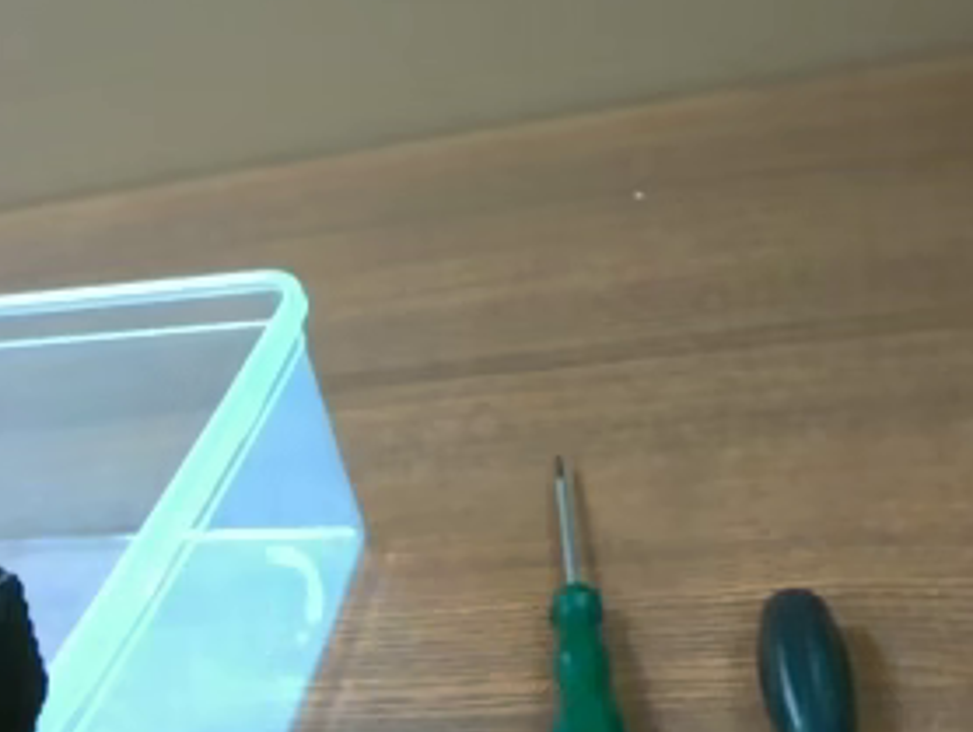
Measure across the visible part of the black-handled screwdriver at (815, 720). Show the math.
Physical size ≈ 2.0 cm
Edges: (774, 730), (856, 711)
Size in the image = sqrt((856 - 774)^2 + (730 - 711)^2) = 84 px
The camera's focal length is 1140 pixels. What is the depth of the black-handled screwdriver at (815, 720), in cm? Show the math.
Distance from the camera = focal length * physical size / size in the image = 1140 * 2.0 / 84 = 27.1 cm
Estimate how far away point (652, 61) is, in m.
0.63
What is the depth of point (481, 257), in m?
0.53
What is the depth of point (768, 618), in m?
0.30
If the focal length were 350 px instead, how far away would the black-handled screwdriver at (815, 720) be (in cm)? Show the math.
Distance from the camera = focal length * physical size / size in the image = 350 * 2.0 / 84 = 8.3 cm
